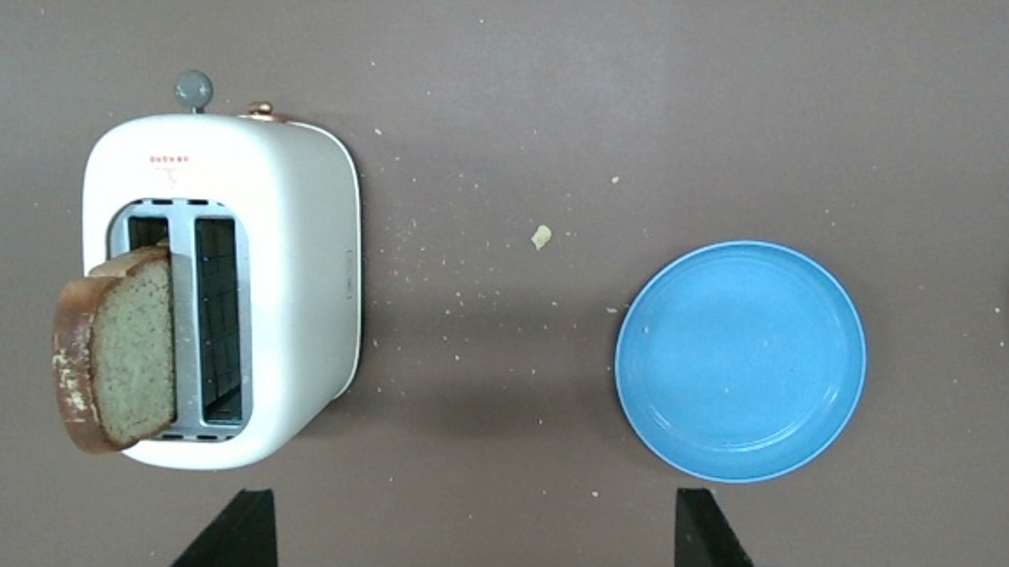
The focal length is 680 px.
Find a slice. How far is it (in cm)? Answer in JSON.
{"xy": [112, 331], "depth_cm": 35.7}
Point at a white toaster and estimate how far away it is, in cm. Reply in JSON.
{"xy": [253, 195], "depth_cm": 39.8}
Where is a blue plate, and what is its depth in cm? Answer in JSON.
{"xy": [743, 340], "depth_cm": 55.3}
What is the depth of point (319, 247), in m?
0.46
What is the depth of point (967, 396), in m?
0.56
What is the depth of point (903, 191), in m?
0.54
